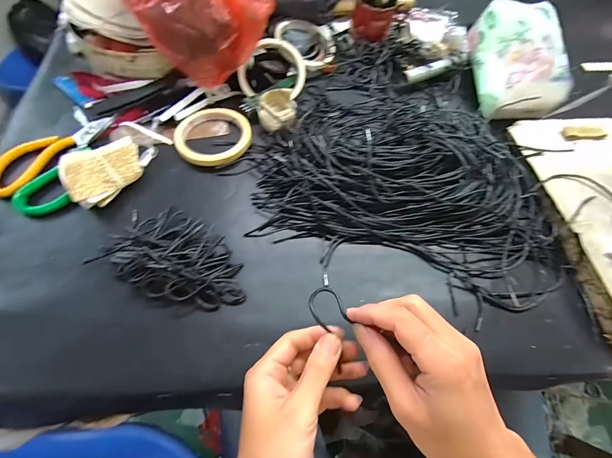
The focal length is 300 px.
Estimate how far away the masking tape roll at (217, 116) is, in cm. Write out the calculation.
Opposite edges: (172, 138), (252, 138)
Actual size ≈ 10.3 cm
Size in the image = 252 - 172 = 80 px
Depth = focal length × actual size / size in the image = 300 × 10.3 / 80 = 38.6 cm
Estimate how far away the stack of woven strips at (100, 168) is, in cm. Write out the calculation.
Opposite edges: (62, 185), (141, 163)
Actual size ≈ 9.5 cm
Size in the image = √((141 - 62)² + (185 - 163)²) = 82 px
Depth = focal length × actual size / size in the image = 300 × 9.5 / 82 = 34.8 cm
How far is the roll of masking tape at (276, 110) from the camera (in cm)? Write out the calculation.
Opposite edges: (275, 88), (275, 131)
Actual size ≈ 5.6 cm
Size in the image = 131 - 88 = 43 px
Depth = focal length × actual size / size in the image = 300 × 5.6 / 43 = 39.1 cm
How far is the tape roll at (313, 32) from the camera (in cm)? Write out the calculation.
Opposite edges: (274, 37), (332, 37)
Actual size ≈ 9.0 cm
Size in the image = 332 - 274 = 58 px
Depth = focal length × actual size / size in the image = 300 × 9.0 / 58 = 46.6 cm
